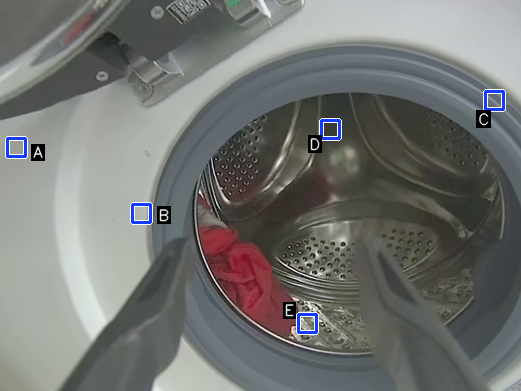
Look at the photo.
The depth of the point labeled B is 37.0 centimeters.
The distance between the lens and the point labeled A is 35.1 centimeters.
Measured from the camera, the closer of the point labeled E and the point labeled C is the point labeled C.
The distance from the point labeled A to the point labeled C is 37.4 centimeters.
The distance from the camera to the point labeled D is 68.6 centimeters.
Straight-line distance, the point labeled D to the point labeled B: 40.5 centimeters.
